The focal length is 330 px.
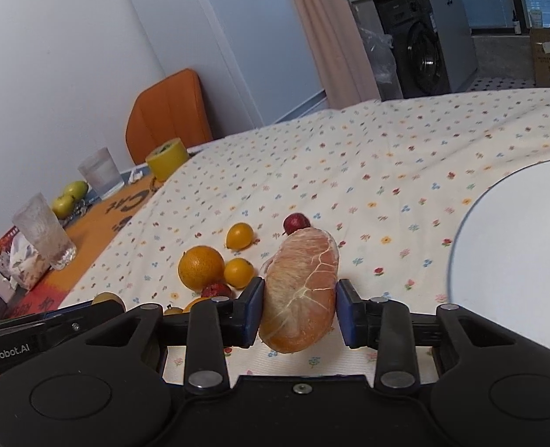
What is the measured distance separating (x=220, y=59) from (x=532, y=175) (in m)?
1.008

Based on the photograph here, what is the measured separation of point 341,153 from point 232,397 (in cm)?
36.8

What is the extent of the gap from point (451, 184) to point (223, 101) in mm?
991

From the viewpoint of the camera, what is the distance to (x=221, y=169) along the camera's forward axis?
506 millimetres

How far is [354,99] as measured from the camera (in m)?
1.206

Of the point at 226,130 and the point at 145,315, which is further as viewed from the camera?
the point at 226,130

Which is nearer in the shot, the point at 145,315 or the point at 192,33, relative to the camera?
the point at 145,315

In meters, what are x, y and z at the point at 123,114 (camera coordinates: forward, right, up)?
(1.254, -0.665, 0.459)

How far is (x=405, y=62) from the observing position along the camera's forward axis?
1.440m

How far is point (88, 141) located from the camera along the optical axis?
3.895 ft

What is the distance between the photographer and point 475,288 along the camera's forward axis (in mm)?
150

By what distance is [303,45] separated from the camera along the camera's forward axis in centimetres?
108.4

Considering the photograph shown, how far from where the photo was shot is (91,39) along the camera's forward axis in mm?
1066

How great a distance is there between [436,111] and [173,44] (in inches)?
42.81

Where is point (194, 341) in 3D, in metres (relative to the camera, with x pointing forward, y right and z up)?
(0.074, -0.020, -0.029)

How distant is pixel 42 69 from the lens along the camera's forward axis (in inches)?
38.31

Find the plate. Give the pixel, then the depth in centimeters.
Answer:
(526,233), 16.9 centimeters

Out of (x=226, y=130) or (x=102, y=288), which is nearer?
(x=102, y=288)

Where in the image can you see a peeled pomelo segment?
[300,290]
